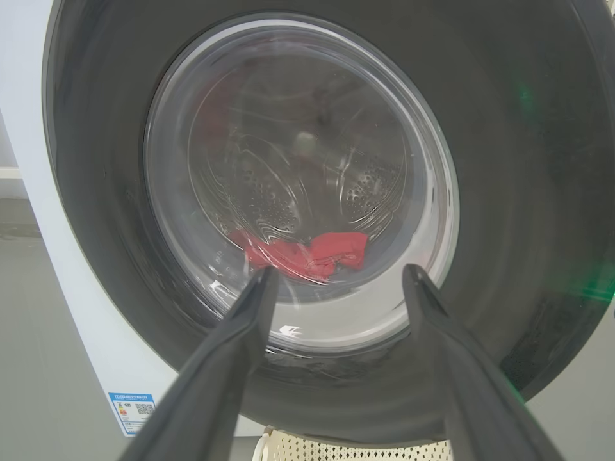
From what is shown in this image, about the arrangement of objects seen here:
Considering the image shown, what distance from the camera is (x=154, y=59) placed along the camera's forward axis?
0.292 meters

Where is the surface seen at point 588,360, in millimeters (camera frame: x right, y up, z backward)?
(707, -327, -689)

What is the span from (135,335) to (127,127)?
0.902 ft

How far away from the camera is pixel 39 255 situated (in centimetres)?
114.2

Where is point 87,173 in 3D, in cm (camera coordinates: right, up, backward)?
(-21.0, 5.4, -32.0)

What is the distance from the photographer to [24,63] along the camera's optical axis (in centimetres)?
31.0

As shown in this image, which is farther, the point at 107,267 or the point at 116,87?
the point at 107,267

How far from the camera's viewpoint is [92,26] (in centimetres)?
26.8

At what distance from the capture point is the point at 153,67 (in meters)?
0.295

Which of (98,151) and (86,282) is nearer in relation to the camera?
(98,151)

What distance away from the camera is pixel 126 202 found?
0.347 metres

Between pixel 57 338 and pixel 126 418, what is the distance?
1.390ft

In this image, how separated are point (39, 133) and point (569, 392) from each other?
1.001 meters

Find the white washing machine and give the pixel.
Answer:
(82, 332)

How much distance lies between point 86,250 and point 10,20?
22.1 cm

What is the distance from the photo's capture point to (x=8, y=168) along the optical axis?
122.5 centimetres

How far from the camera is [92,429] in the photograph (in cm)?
56.9

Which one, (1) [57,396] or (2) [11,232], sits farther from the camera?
(2) [11,232]
